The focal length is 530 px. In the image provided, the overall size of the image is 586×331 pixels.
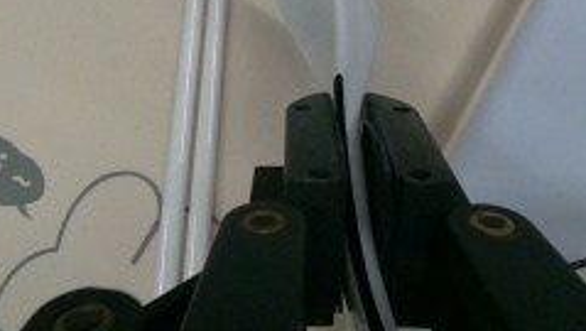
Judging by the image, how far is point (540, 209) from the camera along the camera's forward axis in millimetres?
165

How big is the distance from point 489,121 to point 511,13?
0.116ft

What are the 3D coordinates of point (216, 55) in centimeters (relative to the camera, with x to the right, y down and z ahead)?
(-2.4, -3.5, 16.5)

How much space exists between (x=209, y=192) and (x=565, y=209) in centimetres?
10.9

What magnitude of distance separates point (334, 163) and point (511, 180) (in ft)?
0.334

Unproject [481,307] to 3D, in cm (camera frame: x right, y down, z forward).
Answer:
(2.2, 1.6, 6.2)

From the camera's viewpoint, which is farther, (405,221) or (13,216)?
(13,216)

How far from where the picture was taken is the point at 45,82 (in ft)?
0.542

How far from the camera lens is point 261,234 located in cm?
7.1

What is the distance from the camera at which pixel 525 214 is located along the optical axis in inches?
6.48

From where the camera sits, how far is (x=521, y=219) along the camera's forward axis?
0.073 metres

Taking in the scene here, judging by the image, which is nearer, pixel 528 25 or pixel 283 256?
pixel 283 256

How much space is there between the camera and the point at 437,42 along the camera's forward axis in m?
0.167

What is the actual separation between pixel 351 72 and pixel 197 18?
0.255 feet

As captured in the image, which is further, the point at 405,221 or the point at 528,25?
the point at 528,25

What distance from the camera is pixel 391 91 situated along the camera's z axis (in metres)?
0.165

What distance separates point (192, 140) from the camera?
163 millimetres

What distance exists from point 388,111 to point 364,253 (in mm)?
29

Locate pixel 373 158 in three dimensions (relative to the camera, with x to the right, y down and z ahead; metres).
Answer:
(0.014, -0.001, 0.091)

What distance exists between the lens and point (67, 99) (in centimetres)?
16.5

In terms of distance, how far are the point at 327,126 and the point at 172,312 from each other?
4.3 centimetres
